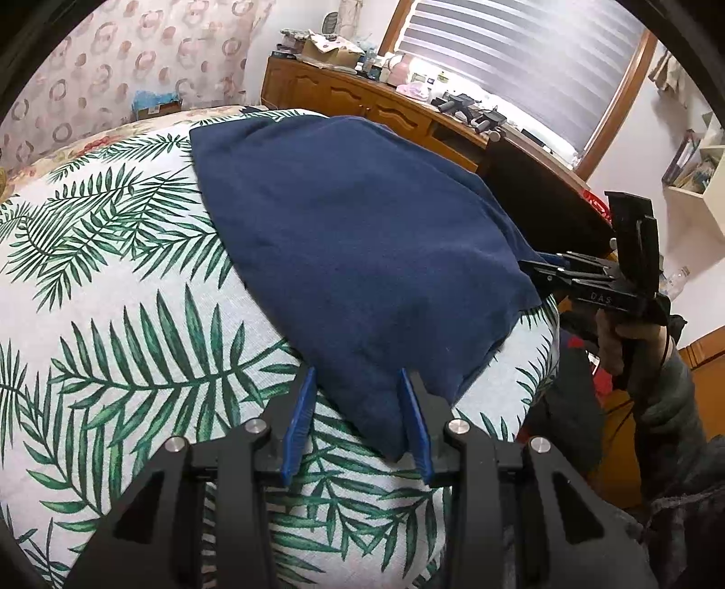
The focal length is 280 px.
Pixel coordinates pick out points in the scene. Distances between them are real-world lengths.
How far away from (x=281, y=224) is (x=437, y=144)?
118.1 centimetres

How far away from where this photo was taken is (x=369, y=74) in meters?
1.316

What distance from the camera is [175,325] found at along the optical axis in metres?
0.122

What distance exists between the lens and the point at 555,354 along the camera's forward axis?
24.2 centimetres

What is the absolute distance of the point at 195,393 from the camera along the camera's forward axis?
0.107 metres

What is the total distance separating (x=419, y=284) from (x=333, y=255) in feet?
0.169

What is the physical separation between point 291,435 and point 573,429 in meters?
0.539

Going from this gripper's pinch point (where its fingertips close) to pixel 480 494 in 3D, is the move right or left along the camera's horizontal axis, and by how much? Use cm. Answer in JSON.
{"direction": "right", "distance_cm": 2.9}

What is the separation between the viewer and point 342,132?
0.841ft

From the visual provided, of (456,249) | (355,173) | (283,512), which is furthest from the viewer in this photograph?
(355,173)

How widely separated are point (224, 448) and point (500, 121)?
140.6 cm

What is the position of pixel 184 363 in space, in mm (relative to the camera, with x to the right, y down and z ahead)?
(-84, 30, 113)

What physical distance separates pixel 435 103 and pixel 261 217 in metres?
1.505

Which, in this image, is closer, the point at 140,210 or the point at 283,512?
the point at 283,512

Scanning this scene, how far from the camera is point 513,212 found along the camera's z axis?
655 mm

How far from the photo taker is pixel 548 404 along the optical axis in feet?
1.312

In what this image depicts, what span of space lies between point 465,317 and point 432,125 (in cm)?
122.1

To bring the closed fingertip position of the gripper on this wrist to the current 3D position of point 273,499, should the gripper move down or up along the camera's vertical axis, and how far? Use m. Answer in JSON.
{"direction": "down", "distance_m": 0.048}

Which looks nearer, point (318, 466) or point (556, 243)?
point (318, 466)

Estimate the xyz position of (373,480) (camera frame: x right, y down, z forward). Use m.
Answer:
(0.006, 0.082, 0.108)

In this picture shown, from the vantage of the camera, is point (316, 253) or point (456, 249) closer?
point (316, 253)

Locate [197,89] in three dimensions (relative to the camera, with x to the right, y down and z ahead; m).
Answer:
(-1.120, -1.455, 1.243)

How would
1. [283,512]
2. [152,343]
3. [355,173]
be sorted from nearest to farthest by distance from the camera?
[283,512], [152,343], [355,173]

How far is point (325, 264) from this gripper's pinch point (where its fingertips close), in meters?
0.063

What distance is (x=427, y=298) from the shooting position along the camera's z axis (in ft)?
0.498

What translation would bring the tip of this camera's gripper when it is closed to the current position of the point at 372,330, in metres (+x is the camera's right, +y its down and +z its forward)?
(0.006, -0.021, 0.006)

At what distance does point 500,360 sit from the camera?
0.176 metres
